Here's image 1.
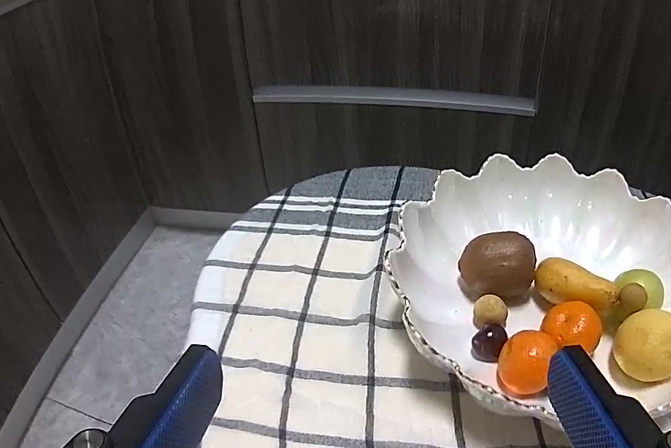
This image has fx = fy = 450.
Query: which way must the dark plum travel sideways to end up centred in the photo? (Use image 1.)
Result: Left.
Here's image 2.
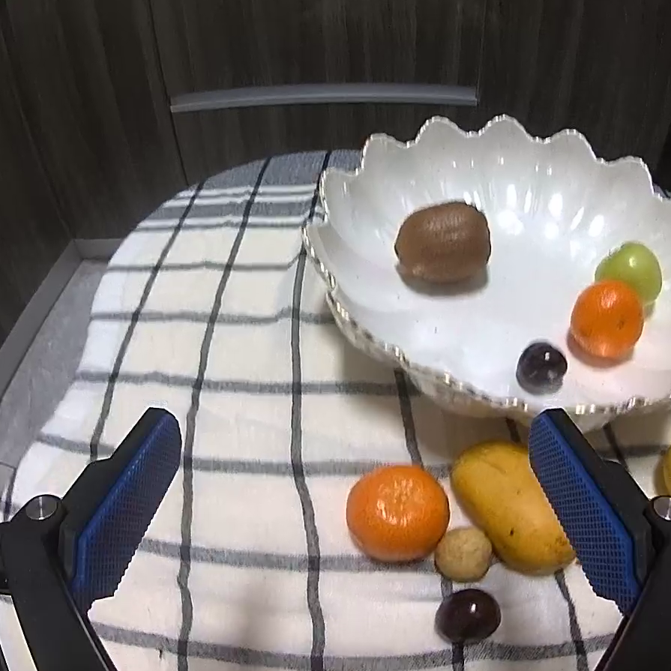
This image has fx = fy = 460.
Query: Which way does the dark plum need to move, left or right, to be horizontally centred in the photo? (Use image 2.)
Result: Left.
